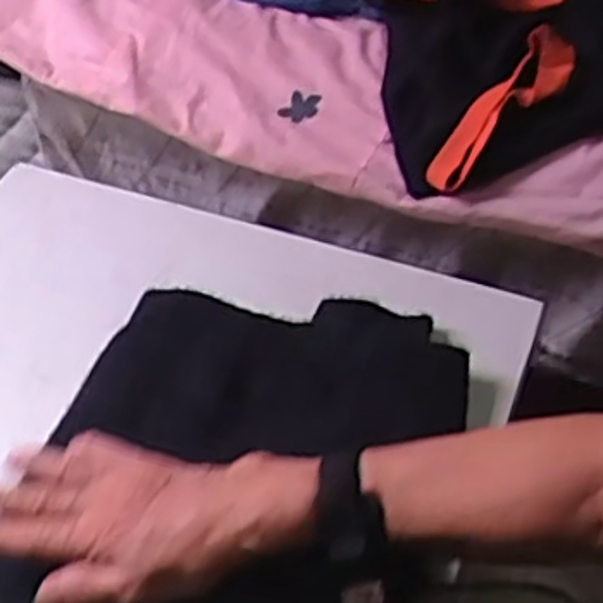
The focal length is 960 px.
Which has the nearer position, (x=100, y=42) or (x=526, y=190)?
(x=526, y=190)

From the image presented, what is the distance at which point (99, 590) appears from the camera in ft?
1.744

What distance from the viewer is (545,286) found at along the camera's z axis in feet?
2.621

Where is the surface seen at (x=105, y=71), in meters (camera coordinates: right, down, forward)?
(-0.165, -0.194, 0.816)

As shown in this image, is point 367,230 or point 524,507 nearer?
point 524,507

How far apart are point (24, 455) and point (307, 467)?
18.2 centimetres

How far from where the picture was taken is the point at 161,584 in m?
0.530

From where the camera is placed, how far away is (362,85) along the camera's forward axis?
0.797m

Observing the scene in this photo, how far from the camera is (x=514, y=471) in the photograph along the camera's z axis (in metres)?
0.500

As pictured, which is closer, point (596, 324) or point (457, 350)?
point (457, 350)

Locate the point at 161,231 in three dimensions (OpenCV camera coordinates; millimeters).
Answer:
(-117, -58, 806)

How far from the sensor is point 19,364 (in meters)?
0.738

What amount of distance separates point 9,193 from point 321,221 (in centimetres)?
27.0

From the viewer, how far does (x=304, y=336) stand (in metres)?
0.709

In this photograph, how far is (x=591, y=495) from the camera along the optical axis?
47.4 cm

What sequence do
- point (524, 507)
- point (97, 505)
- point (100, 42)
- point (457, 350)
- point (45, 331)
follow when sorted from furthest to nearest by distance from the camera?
point (100, 42), point (45, 331), point (457, 350), point (97, 505), point (524, 507)

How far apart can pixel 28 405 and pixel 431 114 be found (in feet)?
1.249

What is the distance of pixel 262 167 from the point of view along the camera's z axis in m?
0.787

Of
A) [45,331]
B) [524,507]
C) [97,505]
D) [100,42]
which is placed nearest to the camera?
[524,507]

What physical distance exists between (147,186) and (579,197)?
0.392 m

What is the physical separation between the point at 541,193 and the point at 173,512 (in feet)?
1.218

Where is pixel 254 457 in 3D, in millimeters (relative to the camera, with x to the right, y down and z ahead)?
(-28, 91, 561)

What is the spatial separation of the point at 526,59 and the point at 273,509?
1.333ft
